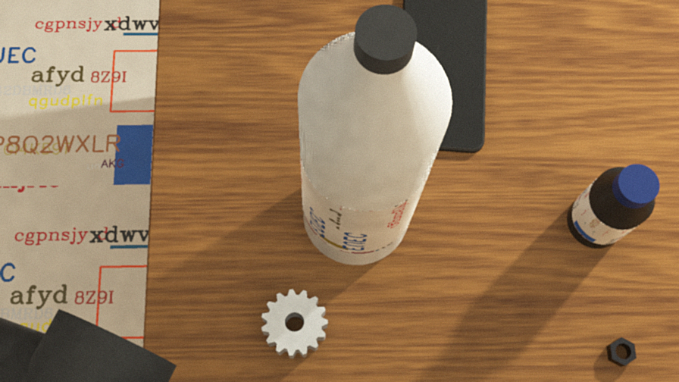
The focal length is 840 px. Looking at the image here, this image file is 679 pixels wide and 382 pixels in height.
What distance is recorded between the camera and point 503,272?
0.690 m

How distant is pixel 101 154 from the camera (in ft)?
4.648

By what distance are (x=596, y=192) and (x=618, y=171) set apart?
2.2 centimetres

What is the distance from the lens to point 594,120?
733 mm

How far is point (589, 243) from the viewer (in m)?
0.690

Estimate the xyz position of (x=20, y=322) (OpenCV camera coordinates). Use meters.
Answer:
(-0.502, 0.207, 1.328)

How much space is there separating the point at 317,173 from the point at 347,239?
110 millimetres

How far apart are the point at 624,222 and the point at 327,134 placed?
0.924ft

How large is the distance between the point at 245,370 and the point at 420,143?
0.931 feet

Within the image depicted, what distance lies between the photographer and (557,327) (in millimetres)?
677

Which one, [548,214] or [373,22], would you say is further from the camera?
[548,214]

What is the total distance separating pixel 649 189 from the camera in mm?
609

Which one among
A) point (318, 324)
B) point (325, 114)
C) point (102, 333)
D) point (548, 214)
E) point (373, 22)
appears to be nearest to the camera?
point (102, 333)

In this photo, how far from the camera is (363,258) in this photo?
2.193ft

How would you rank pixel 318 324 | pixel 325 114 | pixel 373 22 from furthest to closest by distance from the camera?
1. pixel 318 324
2. pixel 325 114
3. pixel 373 22

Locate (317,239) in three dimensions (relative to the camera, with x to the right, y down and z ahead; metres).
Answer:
(-0.017, 0.038, 0.662)

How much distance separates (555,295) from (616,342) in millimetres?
58

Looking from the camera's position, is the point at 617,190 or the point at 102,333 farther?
the point at 617,190

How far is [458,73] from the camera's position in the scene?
73.4cm

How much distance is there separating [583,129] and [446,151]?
122 mm

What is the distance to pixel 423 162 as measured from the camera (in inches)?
19.07

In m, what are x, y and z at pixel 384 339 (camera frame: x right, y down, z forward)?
(0.036, 0.118, 0.671)
